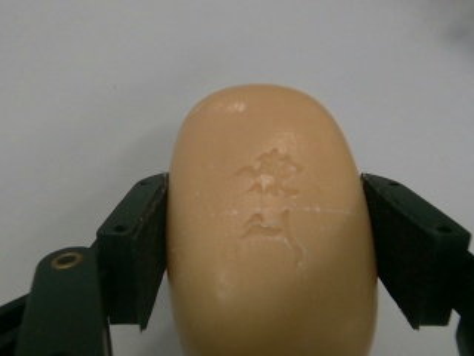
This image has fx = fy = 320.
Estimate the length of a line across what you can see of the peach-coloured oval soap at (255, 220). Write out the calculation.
Physical size ≈ 5.3 cm
Opposite edges: (168, 220), (368, 220)
Size in pixels = 368 - 168 = 200 px
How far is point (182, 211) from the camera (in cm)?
8.3
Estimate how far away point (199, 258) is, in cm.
7.6
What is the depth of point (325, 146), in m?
0.089
